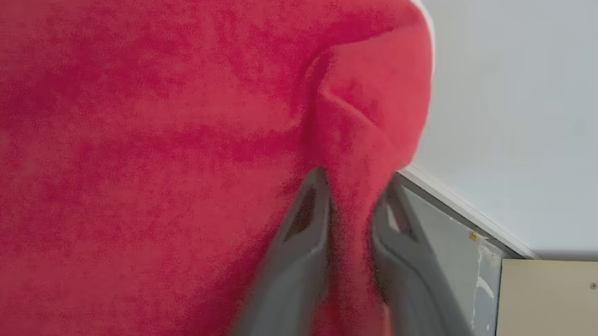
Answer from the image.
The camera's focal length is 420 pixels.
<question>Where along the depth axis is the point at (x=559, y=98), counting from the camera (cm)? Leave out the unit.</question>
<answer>43.0</answer>
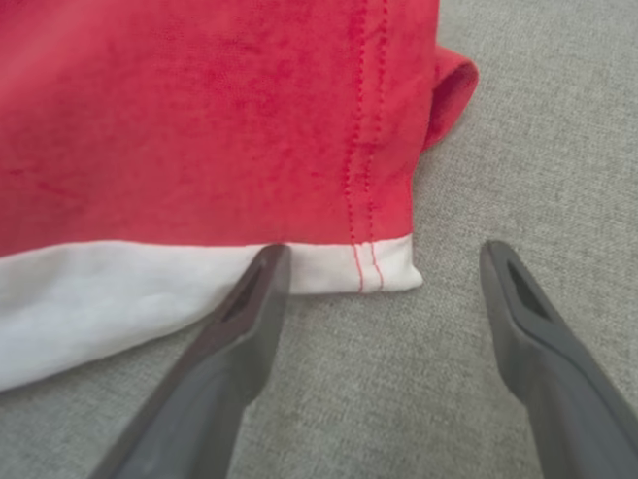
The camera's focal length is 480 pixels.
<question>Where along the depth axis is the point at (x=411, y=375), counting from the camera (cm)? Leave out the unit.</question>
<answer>11.3</answer>
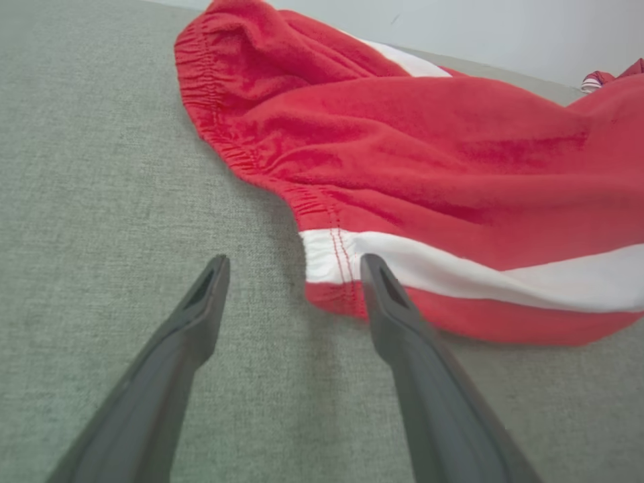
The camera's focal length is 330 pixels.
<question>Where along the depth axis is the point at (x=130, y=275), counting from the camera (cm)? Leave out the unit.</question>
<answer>12.1</answer>
